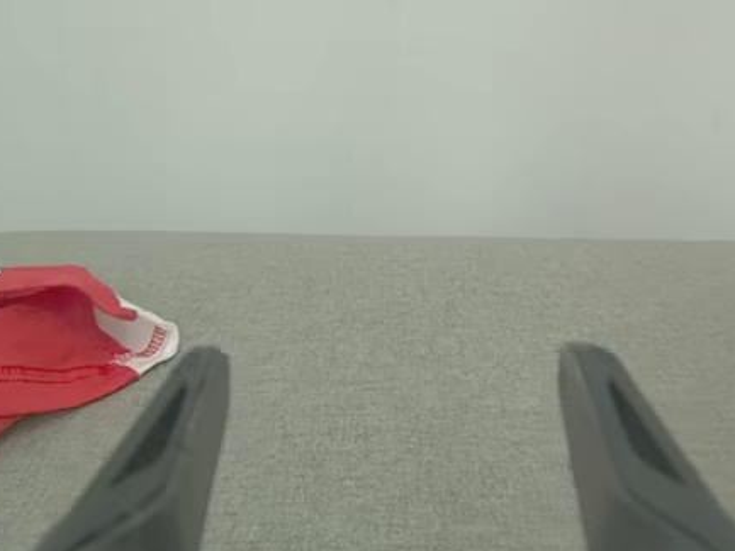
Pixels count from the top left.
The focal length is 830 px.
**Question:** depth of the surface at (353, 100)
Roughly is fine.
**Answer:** 0.61 meters

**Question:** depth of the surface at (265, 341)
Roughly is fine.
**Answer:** 0.36 meters

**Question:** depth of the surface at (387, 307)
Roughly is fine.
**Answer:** 0.38 meters

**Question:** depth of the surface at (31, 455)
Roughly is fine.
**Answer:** 0.29 meters

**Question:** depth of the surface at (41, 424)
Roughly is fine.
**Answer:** 0.30 meters

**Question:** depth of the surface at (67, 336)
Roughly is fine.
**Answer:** 0.32 meters

